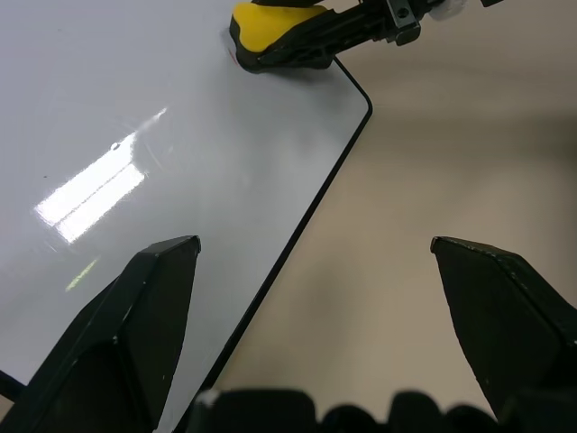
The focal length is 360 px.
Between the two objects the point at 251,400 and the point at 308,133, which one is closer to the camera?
the point at 251,400

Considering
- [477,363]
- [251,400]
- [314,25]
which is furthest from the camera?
[314,25]

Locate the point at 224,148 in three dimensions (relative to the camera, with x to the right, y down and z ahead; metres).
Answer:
(-0.036, -0.039, 0.199)

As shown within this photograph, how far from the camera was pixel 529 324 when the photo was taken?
65 mm

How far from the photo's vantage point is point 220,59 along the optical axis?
21.6 cm

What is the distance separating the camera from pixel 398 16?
0.189 m

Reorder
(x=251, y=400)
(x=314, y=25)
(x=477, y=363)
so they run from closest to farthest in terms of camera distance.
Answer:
1. (x=251, y=400)
2. (x=477, y=363)
3. (x=314, y=25)

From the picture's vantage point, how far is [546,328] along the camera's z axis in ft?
0.201

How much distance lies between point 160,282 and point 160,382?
0.79 inches

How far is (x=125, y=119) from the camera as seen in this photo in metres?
0.169

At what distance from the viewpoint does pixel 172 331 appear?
0.078 m

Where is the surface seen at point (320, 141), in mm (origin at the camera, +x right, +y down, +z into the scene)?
(22, -53, 245)

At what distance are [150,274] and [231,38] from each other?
0.650 feet

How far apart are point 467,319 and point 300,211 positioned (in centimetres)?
14.5

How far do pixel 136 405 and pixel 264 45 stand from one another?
19.8cm

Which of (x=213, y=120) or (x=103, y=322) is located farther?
(x=213, y=120)

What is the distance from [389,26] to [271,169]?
103 mm

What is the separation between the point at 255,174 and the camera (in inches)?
8.15

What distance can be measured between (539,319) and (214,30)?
0.226 metres

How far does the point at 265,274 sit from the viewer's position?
0.195 m

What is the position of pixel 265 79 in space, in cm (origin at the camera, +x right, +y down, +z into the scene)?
(-1.5, -9.0, 23.1)

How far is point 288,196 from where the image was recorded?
0.218 m
